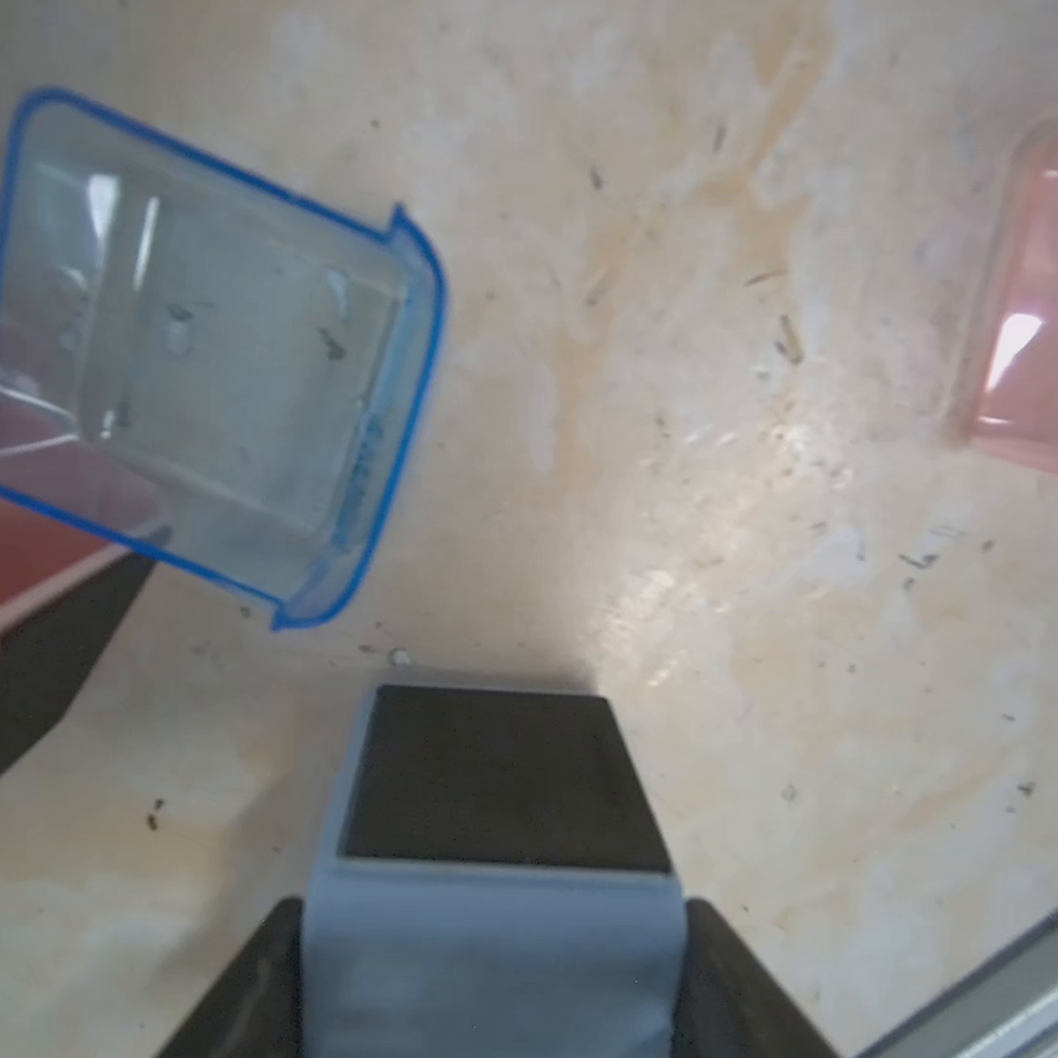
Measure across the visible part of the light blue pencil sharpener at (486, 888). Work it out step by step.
True size ≈ 4.7 cm
Edges: (308, 888), (681, 888)
Size in pixels = 681 - 308 = 373 px
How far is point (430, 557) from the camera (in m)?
0.116
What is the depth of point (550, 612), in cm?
12.1
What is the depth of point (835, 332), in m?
0.108
